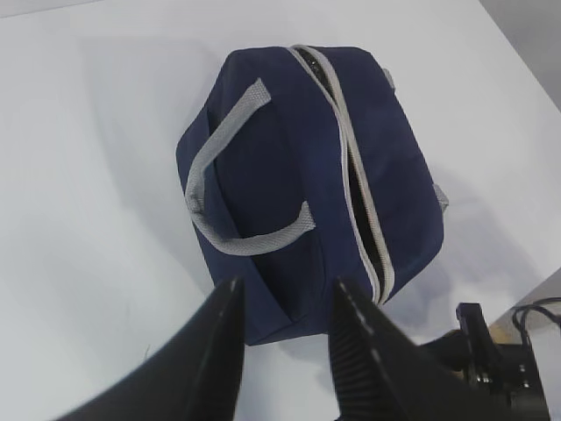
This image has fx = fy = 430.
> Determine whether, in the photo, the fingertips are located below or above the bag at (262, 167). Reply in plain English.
In the photo, the fingertips are below the bag at (262, 167).
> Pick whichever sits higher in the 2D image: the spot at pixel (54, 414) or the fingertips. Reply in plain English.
In the 2D image, the fingertips appear higher than the spot at pixel (54, 414).
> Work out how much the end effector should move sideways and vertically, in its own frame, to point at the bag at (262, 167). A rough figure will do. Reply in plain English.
Move the gripper 18mm left and 27mm down.
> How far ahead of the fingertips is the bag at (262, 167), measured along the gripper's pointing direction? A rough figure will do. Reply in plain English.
223mm more.
